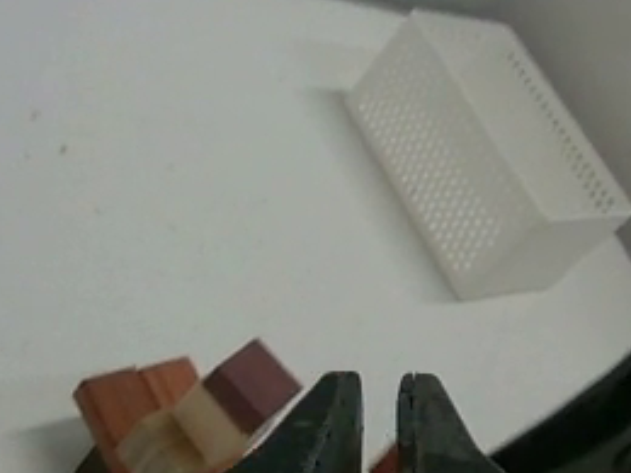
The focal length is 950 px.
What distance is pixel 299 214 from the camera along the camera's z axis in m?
0.64

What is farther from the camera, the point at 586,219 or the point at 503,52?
the point at 503,52

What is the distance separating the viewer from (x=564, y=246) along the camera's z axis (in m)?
0.68

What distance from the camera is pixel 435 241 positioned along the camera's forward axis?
0.70 meters

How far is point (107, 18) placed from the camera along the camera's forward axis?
66.3 centimetres

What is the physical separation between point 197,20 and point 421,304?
26.7cm

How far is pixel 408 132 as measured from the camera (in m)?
0.72

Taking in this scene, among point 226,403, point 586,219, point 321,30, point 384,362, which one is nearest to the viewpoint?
point 226,403

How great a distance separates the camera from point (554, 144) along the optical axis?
0.76 m

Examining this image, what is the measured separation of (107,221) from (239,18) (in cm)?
26.3

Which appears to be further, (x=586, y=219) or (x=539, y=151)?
(x=539, y=151)

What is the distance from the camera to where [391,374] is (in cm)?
59.1

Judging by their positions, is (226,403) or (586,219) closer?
(226,403)

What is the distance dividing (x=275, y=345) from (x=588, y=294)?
1.070 ft

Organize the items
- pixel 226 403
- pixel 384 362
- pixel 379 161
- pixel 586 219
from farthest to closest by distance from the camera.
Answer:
pixel 379 161, pixel 586 219, pixel 384 362, pixel 226 403

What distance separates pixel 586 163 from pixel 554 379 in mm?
177

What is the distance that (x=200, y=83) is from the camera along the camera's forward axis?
0.67 meters

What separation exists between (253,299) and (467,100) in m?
0.22

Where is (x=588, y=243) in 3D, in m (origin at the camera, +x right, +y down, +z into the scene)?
(0.206, 0.005, 0.699)

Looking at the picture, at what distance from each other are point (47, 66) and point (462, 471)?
0.55 metres

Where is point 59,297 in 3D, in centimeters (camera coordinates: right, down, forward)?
(-13.0, 3.2, 49.9)

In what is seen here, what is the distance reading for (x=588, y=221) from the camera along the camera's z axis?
0.66m

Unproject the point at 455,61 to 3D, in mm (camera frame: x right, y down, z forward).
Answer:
(114, -141, 770)
